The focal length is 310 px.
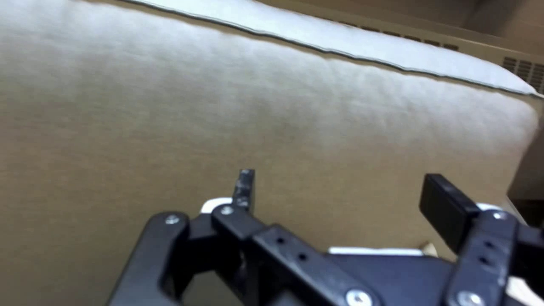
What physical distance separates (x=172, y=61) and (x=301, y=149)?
16.1cm

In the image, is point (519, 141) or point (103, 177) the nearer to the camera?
point (103, 177)

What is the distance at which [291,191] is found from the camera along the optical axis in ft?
1.19

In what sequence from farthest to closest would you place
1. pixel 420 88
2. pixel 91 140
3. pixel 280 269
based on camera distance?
pixel 420 88
pixel 91 140
pixel 280 269

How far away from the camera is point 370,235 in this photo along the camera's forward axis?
427mm

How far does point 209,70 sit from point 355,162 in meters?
0.20

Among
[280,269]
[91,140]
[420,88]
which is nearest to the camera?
[280,269]

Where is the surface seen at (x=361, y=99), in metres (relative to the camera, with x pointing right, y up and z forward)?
(0.105, 0.064, 0.372)

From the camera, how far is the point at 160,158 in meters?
0.32

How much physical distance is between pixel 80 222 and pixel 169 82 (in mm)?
179

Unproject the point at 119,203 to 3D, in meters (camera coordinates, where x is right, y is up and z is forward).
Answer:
(-0.162, -0.053, 0.327)

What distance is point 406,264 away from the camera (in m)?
0.09

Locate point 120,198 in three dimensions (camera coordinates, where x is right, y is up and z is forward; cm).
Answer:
(-16.0, -4.7, 32.4)

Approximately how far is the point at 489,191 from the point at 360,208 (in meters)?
0.20

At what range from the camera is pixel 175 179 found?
0.33 metres

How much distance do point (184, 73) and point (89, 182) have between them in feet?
0.47

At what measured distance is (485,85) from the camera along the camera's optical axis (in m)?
0.43

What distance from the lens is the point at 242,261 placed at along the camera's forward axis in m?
0.10

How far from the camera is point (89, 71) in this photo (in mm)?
281

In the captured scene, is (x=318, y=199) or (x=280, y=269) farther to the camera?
(x=318, y=199)

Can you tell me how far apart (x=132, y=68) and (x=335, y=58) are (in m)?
0.22

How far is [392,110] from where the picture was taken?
0.38 metres
